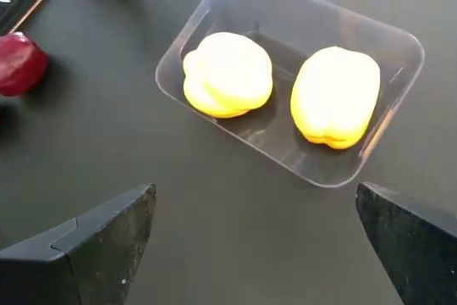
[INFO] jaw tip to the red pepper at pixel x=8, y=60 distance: 43 centimetres
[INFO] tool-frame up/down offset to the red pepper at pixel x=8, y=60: 4 centimetres up
